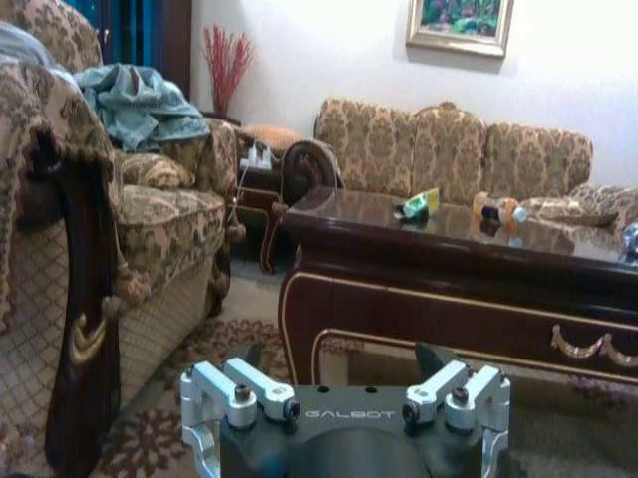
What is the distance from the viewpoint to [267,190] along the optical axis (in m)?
2.001

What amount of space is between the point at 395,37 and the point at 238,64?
1277mm

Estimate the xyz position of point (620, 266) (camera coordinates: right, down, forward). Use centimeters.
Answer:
(60.8, 4.0, 65.7)

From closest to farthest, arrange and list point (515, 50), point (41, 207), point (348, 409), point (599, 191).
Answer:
1. point (348, 409)
2. point (41, 207)
3. point (599, 191)
4. point (515, 50)

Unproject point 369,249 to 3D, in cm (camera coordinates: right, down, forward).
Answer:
(9.9, 1.4, 69.7)

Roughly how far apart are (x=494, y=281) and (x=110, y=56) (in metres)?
2.741

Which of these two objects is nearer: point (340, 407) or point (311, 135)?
point (340, 407)

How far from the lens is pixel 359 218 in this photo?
73.5 centimetres

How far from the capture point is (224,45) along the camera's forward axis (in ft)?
8.321

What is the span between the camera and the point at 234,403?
117mm

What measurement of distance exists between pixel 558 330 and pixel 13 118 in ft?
3.386

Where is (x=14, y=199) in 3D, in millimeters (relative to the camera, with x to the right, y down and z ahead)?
(-439, -44, 458)

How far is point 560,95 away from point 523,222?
221.0 centimetres

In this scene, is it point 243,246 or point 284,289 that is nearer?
point 284,289

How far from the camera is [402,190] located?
7.628ft

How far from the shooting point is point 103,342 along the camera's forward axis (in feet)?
2.383

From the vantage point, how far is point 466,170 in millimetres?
2383

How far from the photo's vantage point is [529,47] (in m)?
2.557

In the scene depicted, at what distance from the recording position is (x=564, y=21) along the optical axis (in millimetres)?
2512

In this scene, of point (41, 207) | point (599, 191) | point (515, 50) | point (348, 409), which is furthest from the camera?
point (515, 50)

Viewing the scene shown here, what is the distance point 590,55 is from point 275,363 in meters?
2.999

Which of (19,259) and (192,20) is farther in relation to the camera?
(192,20)

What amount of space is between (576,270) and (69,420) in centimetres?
107.9
